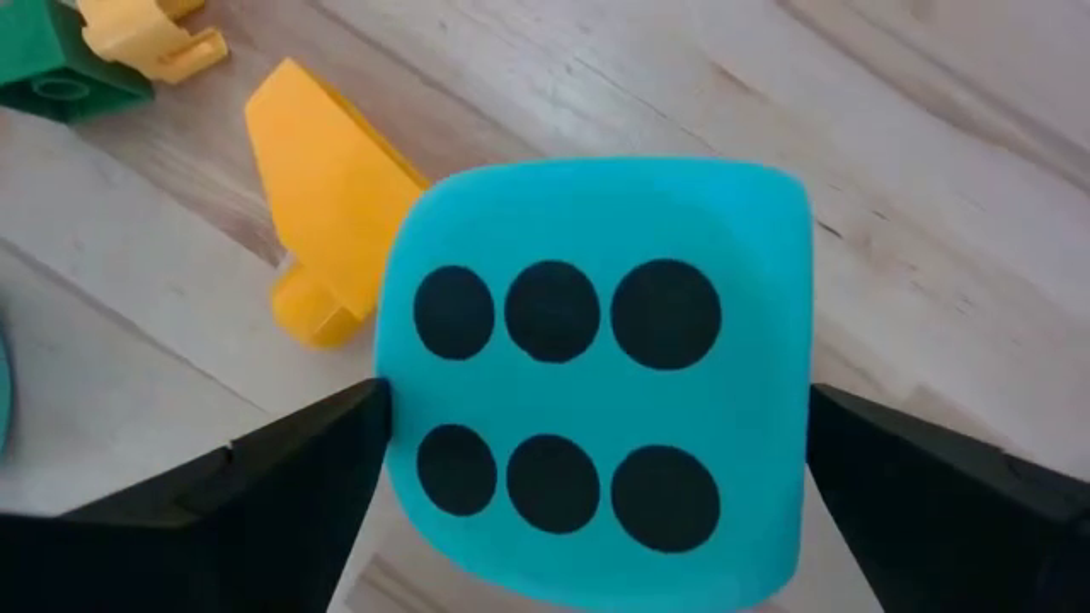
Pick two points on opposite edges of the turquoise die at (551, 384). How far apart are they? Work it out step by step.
True span ≈ 7.4 cm
Opposite edges: (390, 384), (809, 384)
Span in pixels = 809 - 390 = 419 px
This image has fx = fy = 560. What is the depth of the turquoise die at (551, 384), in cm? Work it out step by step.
Distance = focal length * true span / span in pixels = 560 * 7.4 / 419 = 9.9 cm
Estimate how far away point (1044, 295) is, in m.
0.175
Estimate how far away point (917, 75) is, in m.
0.170
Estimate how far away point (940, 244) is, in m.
0.174
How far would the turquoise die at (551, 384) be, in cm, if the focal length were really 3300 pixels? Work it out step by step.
Distance = focal length * true span / span in pixels = 3300 * 7.4 / 419 = 58.3 cm
